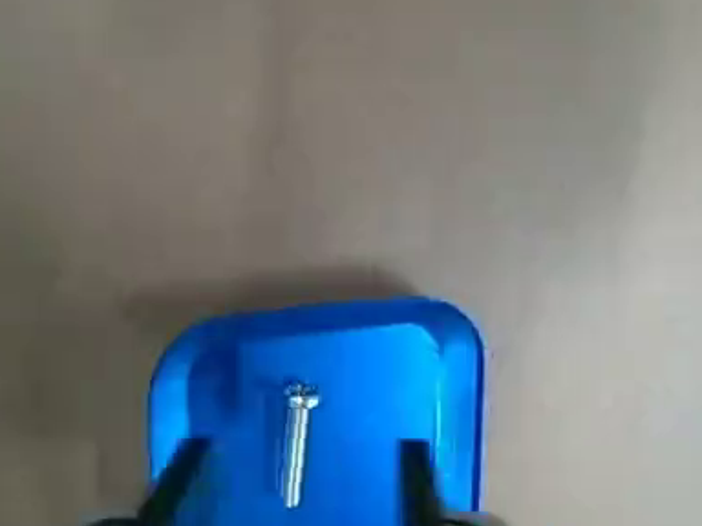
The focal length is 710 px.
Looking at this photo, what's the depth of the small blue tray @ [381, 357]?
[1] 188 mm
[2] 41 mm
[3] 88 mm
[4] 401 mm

1

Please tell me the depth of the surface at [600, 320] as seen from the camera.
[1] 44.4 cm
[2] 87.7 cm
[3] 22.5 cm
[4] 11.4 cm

3

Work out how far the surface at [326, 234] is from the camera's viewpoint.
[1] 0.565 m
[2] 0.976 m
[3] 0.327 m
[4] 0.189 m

4

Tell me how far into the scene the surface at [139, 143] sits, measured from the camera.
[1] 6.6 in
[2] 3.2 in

1

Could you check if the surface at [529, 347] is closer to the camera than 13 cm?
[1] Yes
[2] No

2

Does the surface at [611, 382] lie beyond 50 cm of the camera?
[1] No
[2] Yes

1

